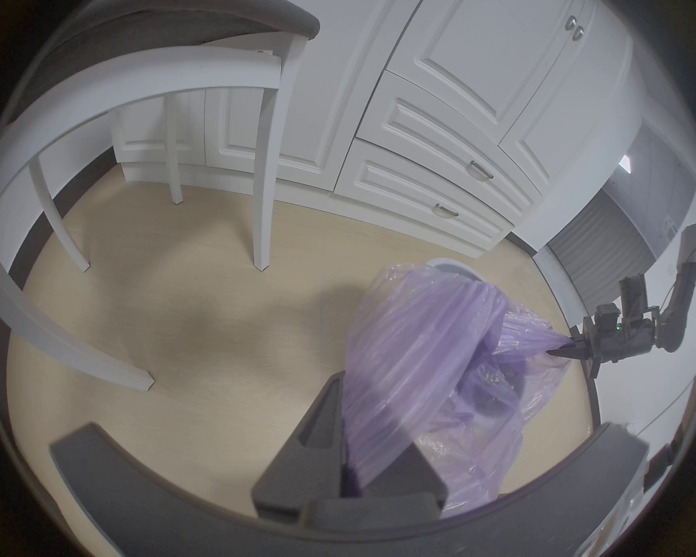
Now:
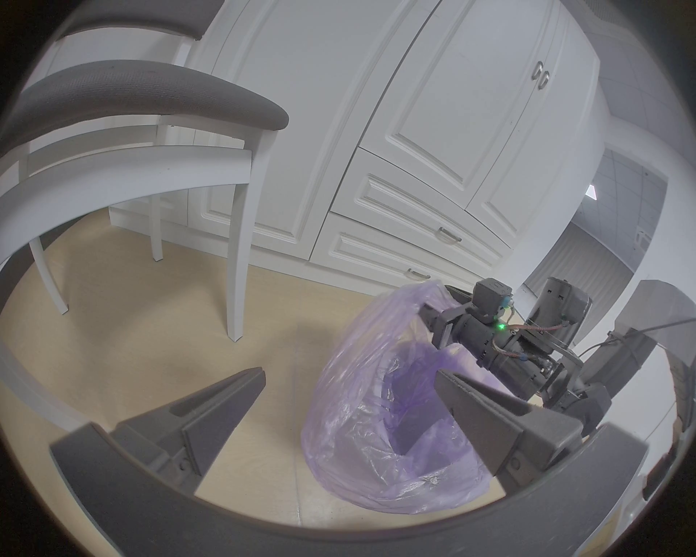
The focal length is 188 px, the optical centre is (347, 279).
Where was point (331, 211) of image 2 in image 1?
[356, 137]
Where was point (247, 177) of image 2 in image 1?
[276, 83]
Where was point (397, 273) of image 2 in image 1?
[425, 208]
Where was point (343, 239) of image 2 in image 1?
[369, 168]
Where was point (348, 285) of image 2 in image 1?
[373, 219]
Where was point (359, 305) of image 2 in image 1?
[384, 239]
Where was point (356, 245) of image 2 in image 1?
[383, 175]
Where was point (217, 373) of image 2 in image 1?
[244, 302]
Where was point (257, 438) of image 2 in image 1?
[285, 364]
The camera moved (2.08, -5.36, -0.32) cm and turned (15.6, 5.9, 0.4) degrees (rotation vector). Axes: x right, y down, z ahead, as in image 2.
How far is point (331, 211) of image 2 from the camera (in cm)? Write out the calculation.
In image 1: (356, 137)
Lens distortion: too large to triangulate
Depth ≈ 50.4 cm
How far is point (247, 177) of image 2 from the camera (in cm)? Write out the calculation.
In image 1: (276, 83)
Lens distortion: too large to triangulate
Depth ≈ 18.6 cm
